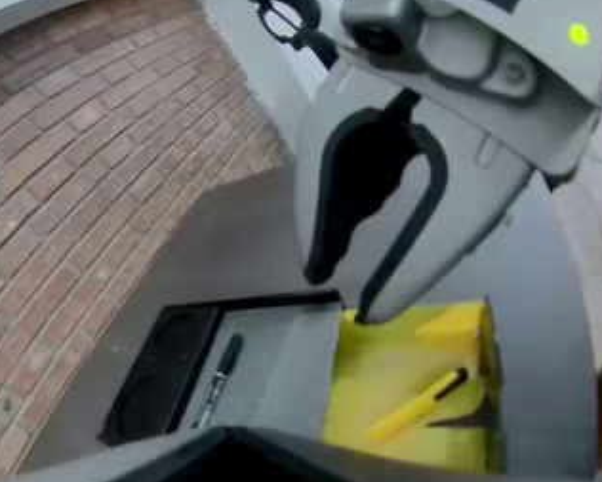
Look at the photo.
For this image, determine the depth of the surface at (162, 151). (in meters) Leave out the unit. 0.748
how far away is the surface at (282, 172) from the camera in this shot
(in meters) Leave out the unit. 0.719
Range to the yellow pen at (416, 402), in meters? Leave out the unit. 0.229
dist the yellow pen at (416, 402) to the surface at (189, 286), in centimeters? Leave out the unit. 43.4
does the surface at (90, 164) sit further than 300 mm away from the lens Yes
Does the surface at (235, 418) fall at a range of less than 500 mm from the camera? Yes
